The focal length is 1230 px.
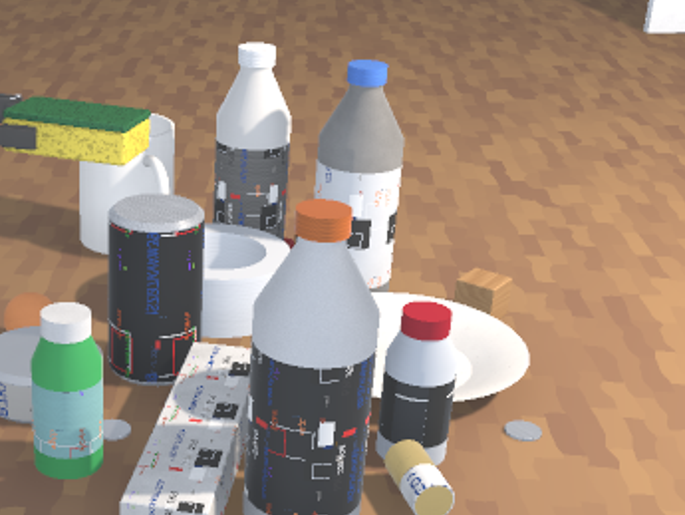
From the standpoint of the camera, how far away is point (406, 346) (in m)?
0.761

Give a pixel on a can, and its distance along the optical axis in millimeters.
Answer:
[153,285], 818 millimeters

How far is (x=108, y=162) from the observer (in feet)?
2.987

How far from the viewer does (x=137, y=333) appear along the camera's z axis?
833mm

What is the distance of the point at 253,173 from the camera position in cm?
100.4

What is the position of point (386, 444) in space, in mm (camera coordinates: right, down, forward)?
(27, 118, 785)

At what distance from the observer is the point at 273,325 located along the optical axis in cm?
65.3

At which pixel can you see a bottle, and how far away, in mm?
(364, 170), 958 mm

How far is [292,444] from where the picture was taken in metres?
0.672

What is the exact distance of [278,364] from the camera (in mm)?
658

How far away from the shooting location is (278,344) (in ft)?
2.145
